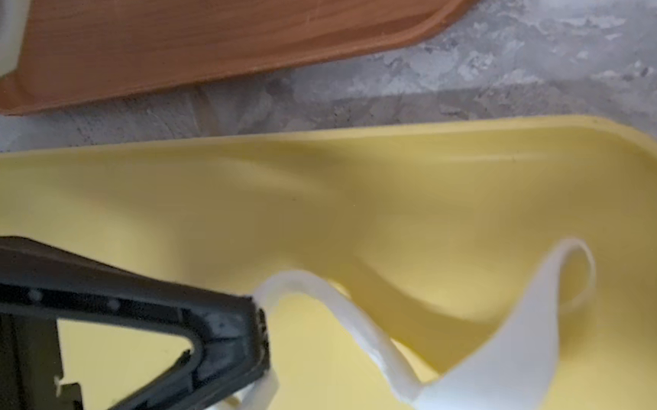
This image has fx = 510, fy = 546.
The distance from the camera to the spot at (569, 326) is 130 millimetres.
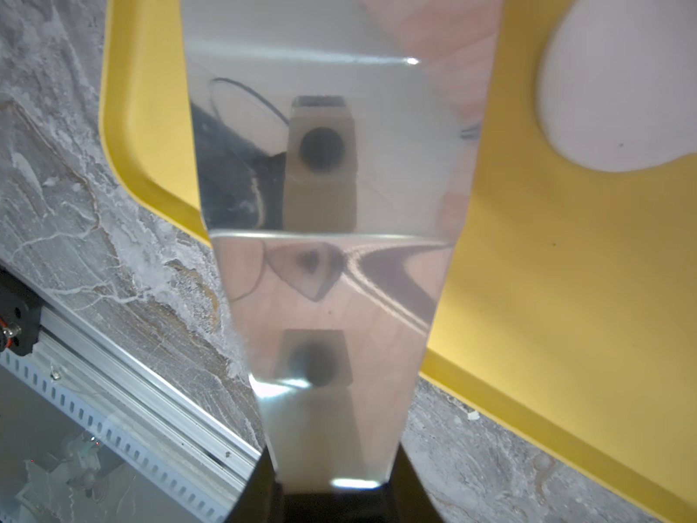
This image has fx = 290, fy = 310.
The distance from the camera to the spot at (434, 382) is 164 millimetres.
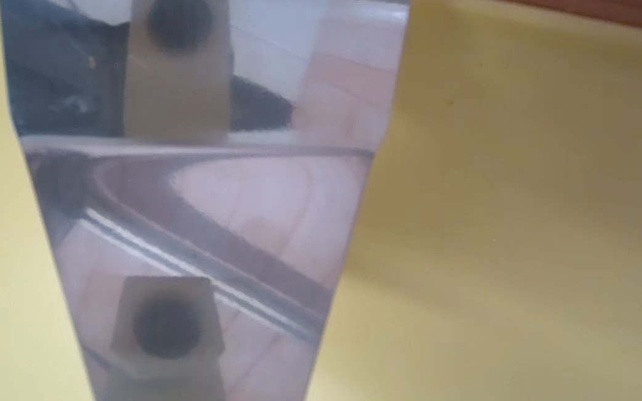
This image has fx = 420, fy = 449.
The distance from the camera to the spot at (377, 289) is 133 millimetres.
